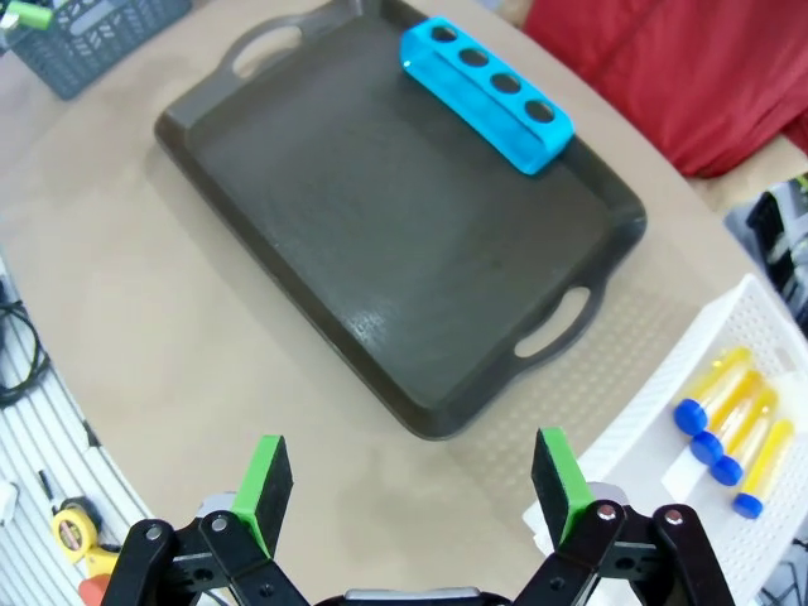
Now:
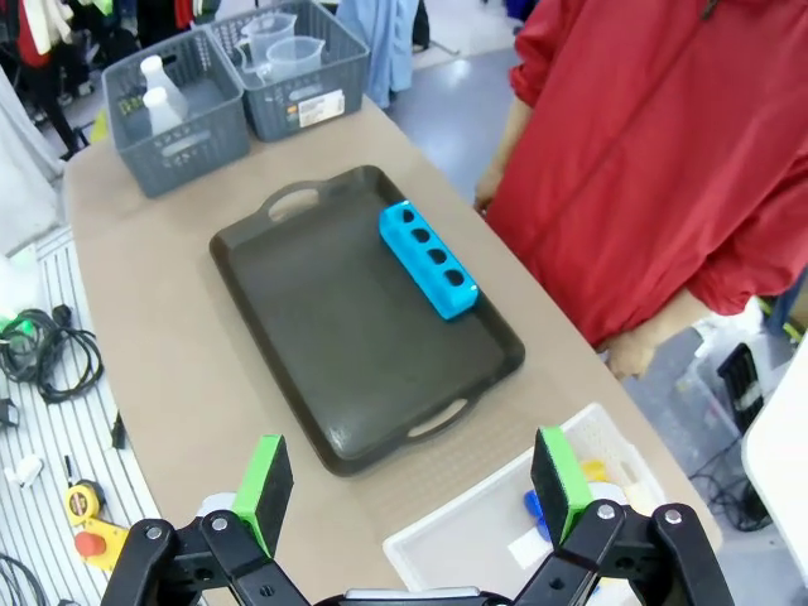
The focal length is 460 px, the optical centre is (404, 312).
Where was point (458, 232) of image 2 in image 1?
[510, 59]
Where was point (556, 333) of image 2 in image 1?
[663, 183]
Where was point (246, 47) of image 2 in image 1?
out of view
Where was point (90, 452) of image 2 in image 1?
[66, 459]
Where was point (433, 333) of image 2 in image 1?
[515, 198]
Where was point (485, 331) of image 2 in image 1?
[583, 186]
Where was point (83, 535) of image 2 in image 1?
[87, 584]
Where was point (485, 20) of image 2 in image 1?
out of view
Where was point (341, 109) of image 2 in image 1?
out of view
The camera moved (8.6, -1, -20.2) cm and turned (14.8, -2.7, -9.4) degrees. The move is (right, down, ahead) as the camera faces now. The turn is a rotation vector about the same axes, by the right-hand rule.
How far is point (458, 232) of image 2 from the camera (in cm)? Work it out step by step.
In image 1: (510, 59)
Lens distortion: too large to triangulate
Depth ≈ 67.6 cm
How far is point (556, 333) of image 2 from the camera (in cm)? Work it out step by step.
In image 1: (663, 183)
Lens distortion: too large to triangulate
Depth ≈ 61.0 cm
